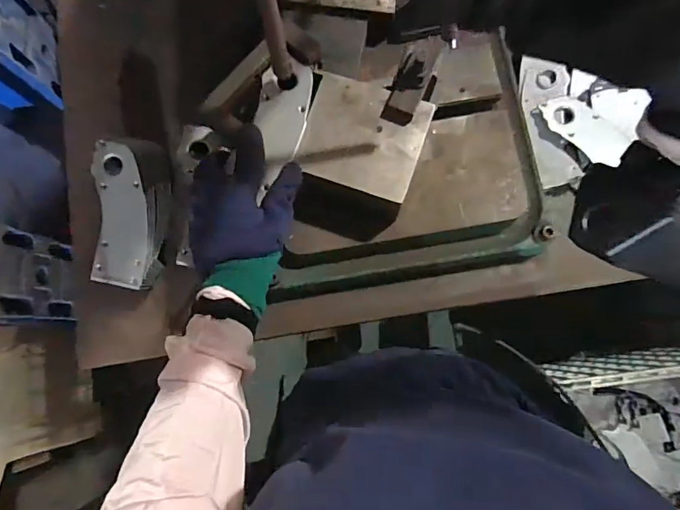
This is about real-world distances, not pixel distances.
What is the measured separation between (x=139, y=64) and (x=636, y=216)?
0.716m

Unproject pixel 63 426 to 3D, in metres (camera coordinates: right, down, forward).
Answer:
(-0.687, 0.428, 1.136)

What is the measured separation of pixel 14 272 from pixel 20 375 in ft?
1.098

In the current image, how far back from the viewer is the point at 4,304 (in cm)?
69.9

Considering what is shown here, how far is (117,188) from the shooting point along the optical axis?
0.557 metres

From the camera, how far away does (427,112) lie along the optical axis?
50.4 cm

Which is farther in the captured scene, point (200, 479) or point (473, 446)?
point (200, 479)

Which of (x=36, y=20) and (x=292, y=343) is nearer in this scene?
(x=36, y=20)

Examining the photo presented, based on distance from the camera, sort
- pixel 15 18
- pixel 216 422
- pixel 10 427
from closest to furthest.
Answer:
pixel 216 422
pixel 15 18
pixel 10 427

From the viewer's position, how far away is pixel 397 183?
487mm

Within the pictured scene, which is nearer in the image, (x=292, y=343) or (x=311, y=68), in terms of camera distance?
(x=311, y=68)

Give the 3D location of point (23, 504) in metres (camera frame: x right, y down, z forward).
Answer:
(-0.813, 0.639, 1.170)

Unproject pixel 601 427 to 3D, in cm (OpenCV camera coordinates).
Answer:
(60.1, 39.7, 109.7)

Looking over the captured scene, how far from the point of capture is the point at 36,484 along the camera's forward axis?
118.8 centimetres

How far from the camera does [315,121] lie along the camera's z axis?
50.0 centimetres

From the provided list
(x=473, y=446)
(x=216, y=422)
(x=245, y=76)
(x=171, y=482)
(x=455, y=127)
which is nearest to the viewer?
(x=473, y=446)

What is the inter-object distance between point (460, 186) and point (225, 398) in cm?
35.5

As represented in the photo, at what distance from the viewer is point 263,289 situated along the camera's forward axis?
0.469m

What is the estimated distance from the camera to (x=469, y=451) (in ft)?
0.864

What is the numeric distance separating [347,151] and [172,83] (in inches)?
13.97

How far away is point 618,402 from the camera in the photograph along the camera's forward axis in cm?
108.4

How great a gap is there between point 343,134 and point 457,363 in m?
0.262

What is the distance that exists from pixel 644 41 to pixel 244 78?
0.433 metres
